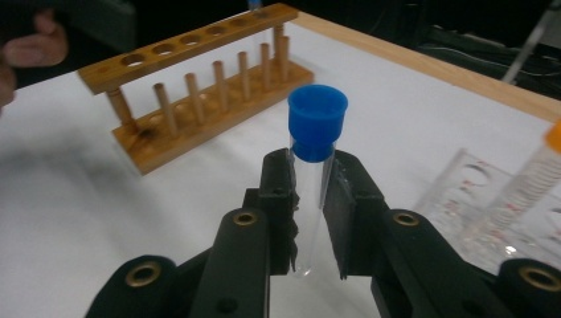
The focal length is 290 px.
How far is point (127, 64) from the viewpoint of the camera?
26.4 centimetres

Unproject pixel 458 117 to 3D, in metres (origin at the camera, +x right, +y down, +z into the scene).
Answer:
(0.207, -0.048, 0.332)

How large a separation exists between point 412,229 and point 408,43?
1752 mm

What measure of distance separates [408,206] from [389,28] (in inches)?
58.23

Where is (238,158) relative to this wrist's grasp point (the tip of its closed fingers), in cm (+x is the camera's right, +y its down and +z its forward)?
(-5.0, -0.7, 17.8)

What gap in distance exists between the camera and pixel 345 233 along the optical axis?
0.08 m

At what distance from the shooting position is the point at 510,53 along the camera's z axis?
1705 mm

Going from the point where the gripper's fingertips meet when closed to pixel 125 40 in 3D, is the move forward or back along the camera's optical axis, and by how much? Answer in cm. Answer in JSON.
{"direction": "forward", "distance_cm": 4.7}

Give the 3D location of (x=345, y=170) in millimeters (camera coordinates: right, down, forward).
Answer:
(20, 4, 87)

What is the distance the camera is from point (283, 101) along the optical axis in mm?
356

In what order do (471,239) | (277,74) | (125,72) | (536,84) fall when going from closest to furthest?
(471,239), (125,72), (277,74), (536,84)

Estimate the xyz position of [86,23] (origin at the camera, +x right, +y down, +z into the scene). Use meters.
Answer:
(-0.108, -0.076, 0.159)

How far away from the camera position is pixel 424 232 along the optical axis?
0.07 metres

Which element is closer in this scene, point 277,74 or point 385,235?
point 385,235

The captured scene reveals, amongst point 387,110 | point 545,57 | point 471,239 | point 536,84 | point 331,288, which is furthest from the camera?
point 545,57

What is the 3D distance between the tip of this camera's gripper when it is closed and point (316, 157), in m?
0.04

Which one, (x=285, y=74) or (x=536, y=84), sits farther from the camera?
(x=536, y=84)

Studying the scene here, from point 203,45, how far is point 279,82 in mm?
109

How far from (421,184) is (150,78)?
36.2 cm

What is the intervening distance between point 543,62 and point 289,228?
7.158ft

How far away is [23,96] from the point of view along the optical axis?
0.37 metres

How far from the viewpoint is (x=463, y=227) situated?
15.7cm

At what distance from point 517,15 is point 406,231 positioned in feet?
7.31

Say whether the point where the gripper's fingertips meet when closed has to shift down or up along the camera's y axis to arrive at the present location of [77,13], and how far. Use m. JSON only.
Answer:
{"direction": "up", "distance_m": 0.087}

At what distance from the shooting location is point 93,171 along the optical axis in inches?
10.97

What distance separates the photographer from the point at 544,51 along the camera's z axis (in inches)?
62.86

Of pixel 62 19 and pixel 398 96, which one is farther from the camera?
pixel 398 96
